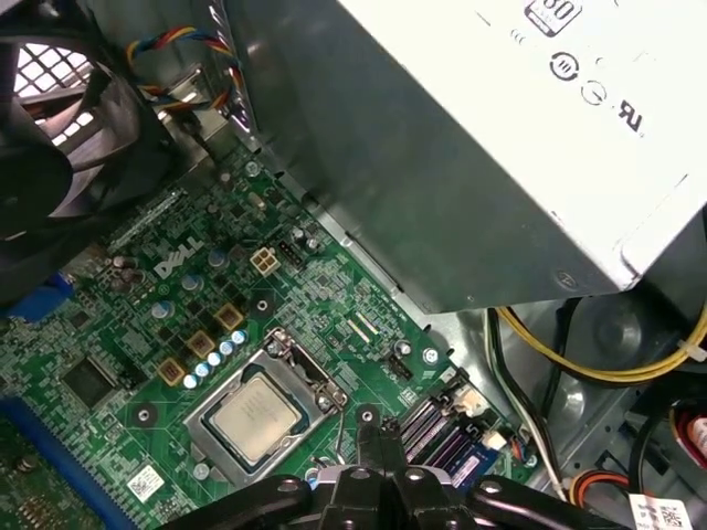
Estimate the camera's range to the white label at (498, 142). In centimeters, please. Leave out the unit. 8.5
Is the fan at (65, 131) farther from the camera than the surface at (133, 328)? No
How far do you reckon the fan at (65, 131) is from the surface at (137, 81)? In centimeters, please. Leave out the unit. 4.6
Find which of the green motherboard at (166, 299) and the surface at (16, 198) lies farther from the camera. green motherboard at (166, 299)
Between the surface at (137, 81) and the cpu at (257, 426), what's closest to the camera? surface at (137, 81)
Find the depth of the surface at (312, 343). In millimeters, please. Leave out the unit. 212
